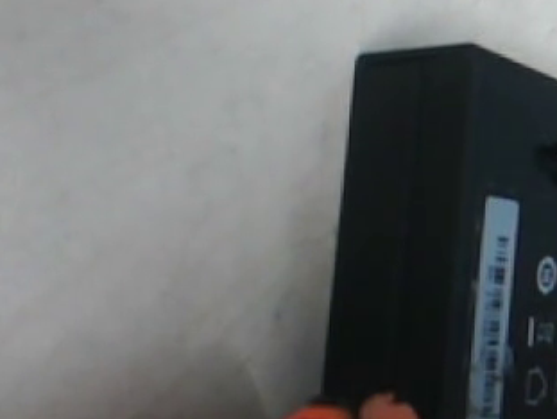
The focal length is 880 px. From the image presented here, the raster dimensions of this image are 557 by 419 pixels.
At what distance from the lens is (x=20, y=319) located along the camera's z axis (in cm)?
10.5

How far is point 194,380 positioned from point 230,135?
0.034 meters

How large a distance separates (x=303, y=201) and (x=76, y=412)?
46 mm

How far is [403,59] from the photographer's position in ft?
0.444

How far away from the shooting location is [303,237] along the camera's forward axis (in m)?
0.135

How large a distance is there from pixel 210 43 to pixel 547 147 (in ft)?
0.180

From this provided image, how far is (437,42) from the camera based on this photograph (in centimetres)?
15.6

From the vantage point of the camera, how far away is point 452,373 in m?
0.125

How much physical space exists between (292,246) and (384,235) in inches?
0.55

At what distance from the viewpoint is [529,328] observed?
0.450ft

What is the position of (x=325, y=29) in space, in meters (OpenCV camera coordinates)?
(0.007, -0.028, 0.137)

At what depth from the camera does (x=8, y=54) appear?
0.337ft

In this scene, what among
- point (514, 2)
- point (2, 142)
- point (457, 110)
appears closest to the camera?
point (2, 142)

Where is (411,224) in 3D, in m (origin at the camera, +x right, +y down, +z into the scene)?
(0.020, 0.002, 0.130)

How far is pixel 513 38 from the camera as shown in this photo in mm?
172

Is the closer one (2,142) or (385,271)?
(2,142)

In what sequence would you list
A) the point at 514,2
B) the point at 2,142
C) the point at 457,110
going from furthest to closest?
1. the point at 514,2
2. the point at 457,110
3. the point at 2,142

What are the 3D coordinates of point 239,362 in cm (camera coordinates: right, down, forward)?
(-0.6, 2.2, 12.8)

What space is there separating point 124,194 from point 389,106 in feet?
0.148

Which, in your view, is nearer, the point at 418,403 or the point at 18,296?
the point at 18,296

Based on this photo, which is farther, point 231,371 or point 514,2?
point 514,2

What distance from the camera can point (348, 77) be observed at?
0.140m

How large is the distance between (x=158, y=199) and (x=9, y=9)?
0.029 metres
